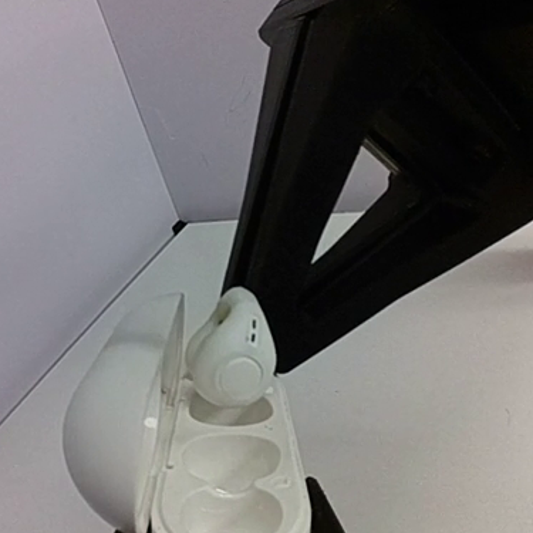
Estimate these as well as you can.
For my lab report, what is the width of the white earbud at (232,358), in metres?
0.017 metres.

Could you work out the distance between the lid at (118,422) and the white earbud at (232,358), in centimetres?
2.7 centimetres.

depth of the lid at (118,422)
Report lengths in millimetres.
68 millimetres.

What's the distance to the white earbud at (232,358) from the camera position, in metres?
0.088 metres.

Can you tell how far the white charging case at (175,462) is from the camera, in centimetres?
7.2 centimetres.

